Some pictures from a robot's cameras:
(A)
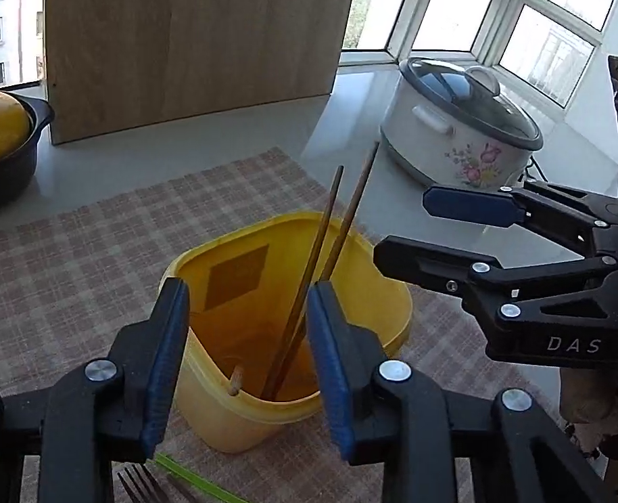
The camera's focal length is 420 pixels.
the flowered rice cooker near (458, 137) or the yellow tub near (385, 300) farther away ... flowered rice cooker
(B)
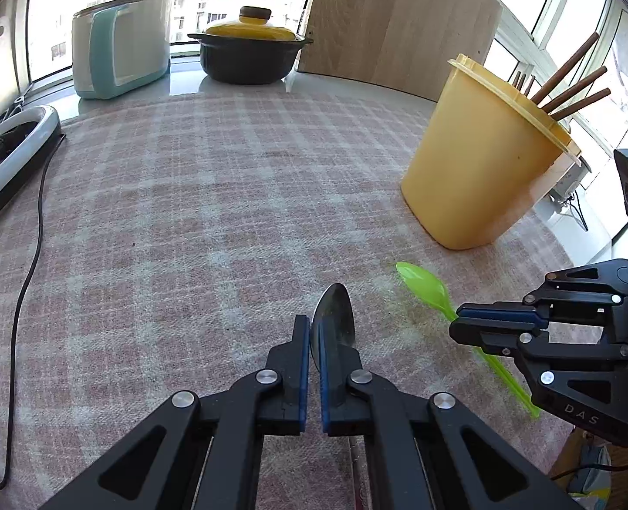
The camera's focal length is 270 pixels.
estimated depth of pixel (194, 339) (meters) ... 0.123
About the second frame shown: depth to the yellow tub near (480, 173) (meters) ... 0.155
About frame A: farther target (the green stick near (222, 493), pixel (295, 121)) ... pixel (295, 121)
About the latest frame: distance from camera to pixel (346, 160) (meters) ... 0.253
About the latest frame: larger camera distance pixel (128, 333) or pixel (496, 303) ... pixel (496, 303)
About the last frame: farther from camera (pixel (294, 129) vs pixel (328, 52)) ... pixel (328, 52)
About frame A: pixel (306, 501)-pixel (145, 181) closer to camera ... pixel (306, 501)
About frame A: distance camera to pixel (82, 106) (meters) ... 0.452
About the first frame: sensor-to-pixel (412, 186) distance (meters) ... 0.650
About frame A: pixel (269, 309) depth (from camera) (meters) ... 0.356
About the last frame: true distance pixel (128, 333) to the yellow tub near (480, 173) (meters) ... 0.239
